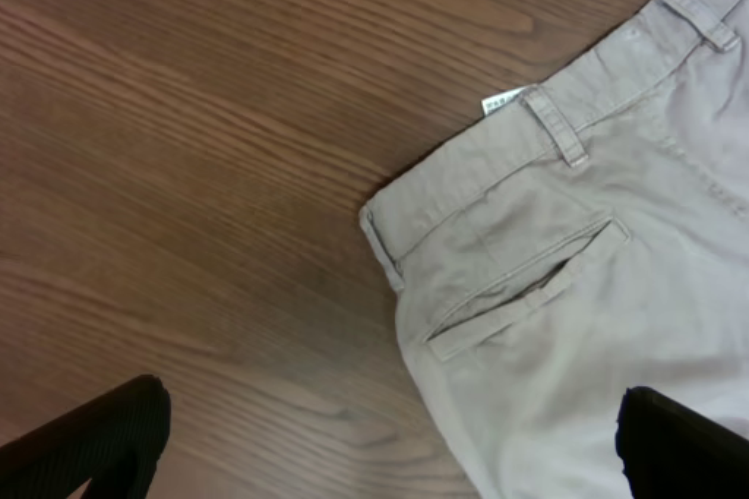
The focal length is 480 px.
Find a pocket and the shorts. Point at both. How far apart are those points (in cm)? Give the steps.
Pocket: at (588, 248), depth ≈ 30.4 cm
Shorts: at (618, 240), depth ≈ 30.3 cm
Gap across the image ≈ 1.9 cm
Depth gap = 30.4 - 30.3 = 0.1 cm
Total distance = √(gap across the image² + depth gap²) = √(1.9² + 0.1²) = 1.9 cm
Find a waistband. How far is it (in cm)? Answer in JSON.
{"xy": [601, 82], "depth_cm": 29.5}
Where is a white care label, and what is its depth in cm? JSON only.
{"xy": [498, 101], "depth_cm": 30.2}
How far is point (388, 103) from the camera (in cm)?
30.7
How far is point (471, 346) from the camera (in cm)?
31.5
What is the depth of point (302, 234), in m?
0.318
